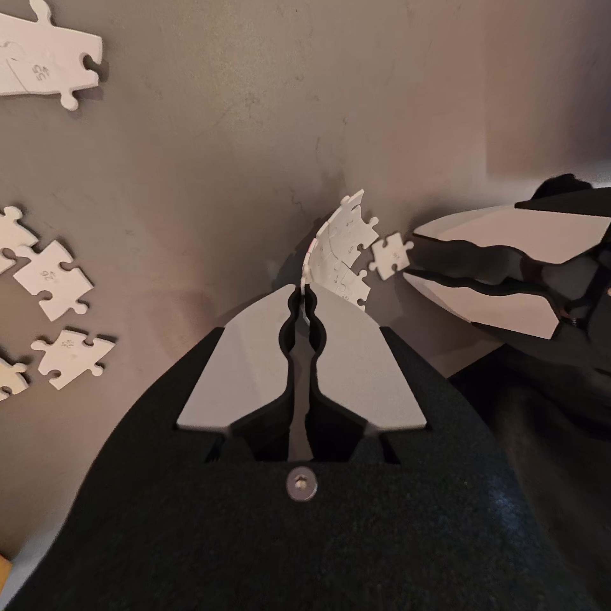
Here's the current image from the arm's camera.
the spot at pixel <346, 109> z distance from camera: 148 mm
the spot at pixel <421, 301> z distance from camera: 221 mm
the spot at pixel <427, 182> z distance from camera: 182 mm
the spot at pixel <609, 457> z distance from camera: 217 mm
the spot at pixel <507, 89> z distance from camera: 175 mm
the spot at pixel <441, 200> z distance from camera: 191 mm
the spot at pixel <609, 457> to the spot at pixel <427, 182> dist: 277 mm
